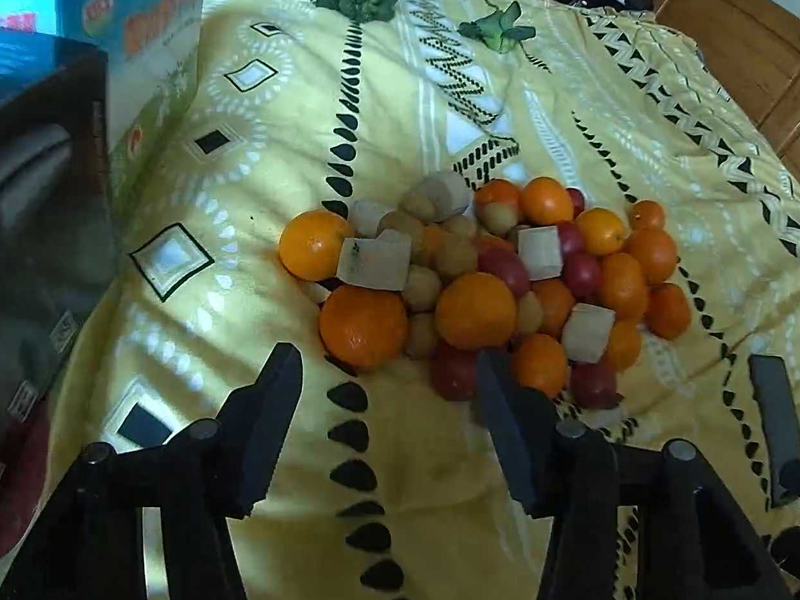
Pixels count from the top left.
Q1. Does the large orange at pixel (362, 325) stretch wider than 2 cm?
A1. Yes.

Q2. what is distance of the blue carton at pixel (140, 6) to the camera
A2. Around 12.8 cm.

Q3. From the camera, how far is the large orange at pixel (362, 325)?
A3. Around 16.7 cm.

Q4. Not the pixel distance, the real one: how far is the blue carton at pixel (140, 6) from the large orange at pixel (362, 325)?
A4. Around 18.4 cm.

